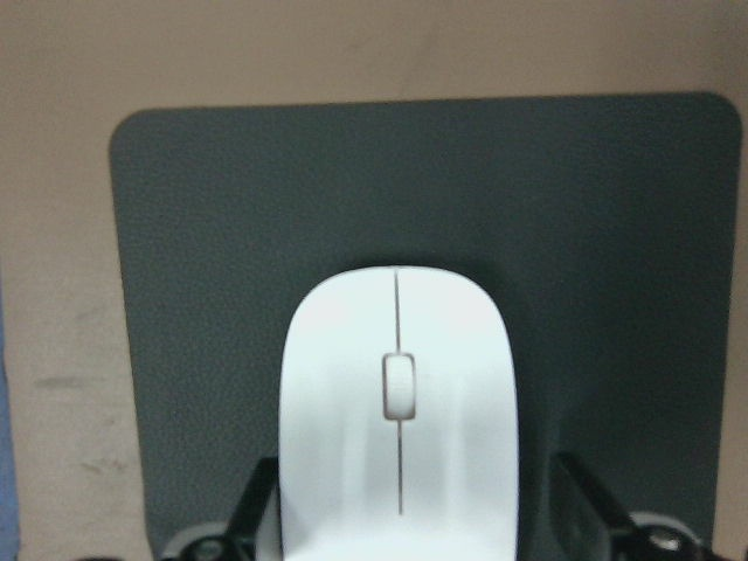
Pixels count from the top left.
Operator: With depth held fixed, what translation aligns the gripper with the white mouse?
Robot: Left 0.01m, up 0.02m.
